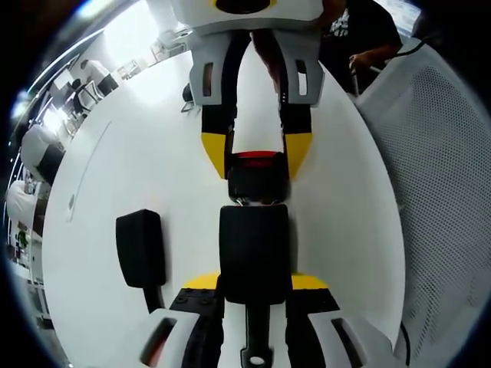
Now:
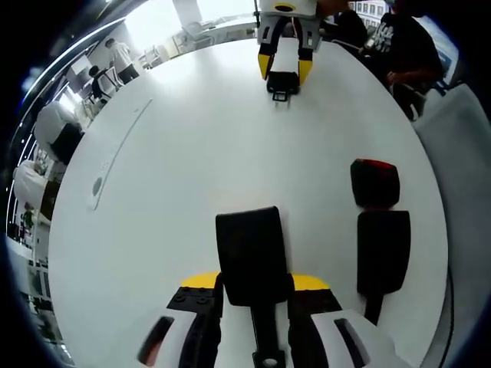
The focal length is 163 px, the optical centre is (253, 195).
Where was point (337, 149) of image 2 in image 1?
hidden
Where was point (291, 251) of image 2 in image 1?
[172, 246]
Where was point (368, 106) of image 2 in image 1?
hidden
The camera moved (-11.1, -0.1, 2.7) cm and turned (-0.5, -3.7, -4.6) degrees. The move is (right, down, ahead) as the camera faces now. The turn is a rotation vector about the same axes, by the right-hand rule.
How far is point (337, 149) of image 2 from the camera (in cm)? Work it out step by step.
In image 1: hidden, so can't triangulate
Depth by eye ≈ 16.0 cm
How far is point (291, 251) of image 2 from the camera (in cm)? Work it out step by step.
In image 1: (172, 246)
Lens distortion: too large to triangulate
Depth by eye ≈ 12.9 cm
